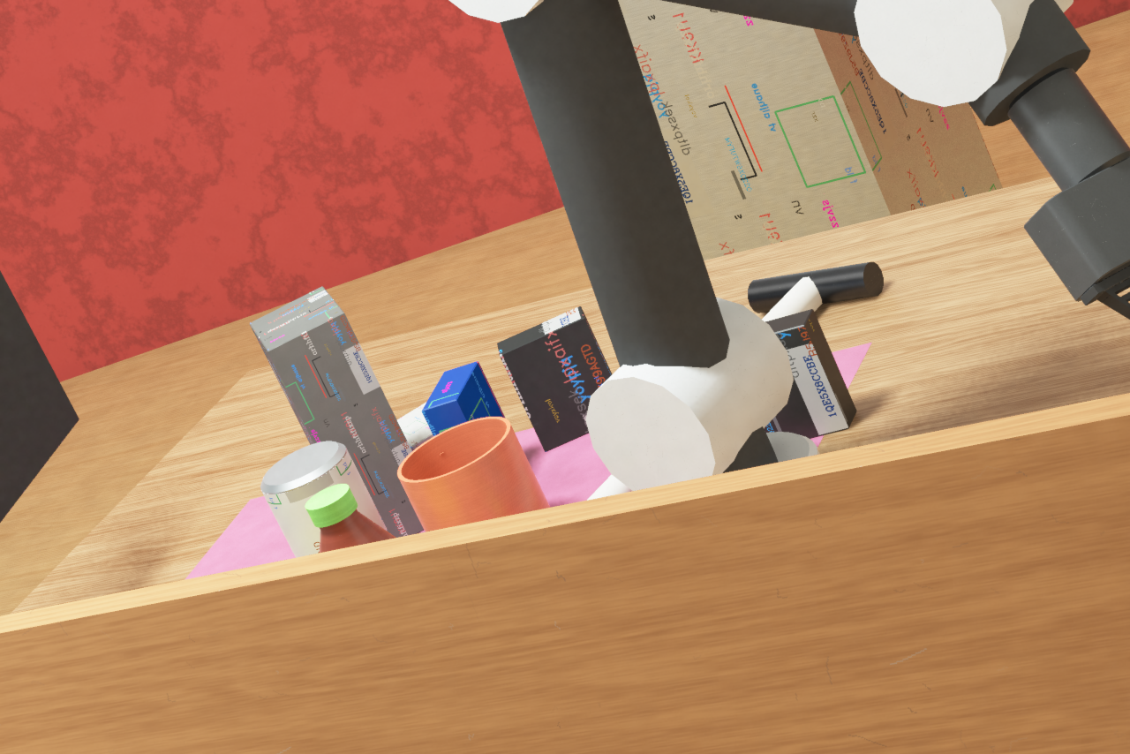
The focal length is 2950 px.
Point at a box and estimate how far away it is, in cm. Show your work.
Pixel: (556, 375)
Edge pixels: (520, 398), (605, 359)
Apparent size = sqrt((605 - 520)^2 + (398 - 359)^2) = 94 px
Actual size ≈ 7.0 cm
Depth = focal length * actual size / apparent size = 2950 * 7.0 / 94 = 219.7 cm
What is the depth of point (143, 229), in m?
5.543
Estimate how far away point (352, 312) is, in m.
5.323
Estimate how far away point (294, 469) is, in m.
2.056
